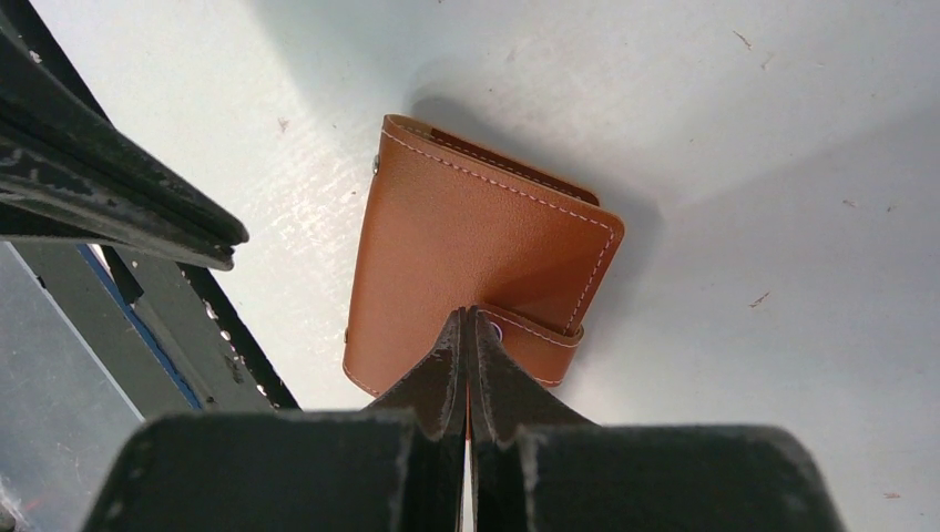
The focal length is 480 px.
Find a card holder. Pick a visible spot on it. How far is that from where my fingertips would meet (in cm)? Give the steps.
Where the fingertips would meet: at (469, 320), depth: about 14.9 cm
Card holder: at (491, 237), depth: about 14.2 cm
Forward = object depth - fingertip depth = 14.2 - 14.9 = -0.7 cm
Right of the fingertips: about 0.7 cm
Down from the fingertips: about -2.5 cm
Distance = sqrt(forward^2 + right^2 + down^2) = sqrt((-0.7)^2 + 0.7^2 + (-2.5)^2) = 2.7 cm
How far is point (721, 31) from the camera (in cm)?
11.6
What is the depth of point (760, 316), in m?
0.139
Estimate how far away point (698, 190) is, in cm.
13.2
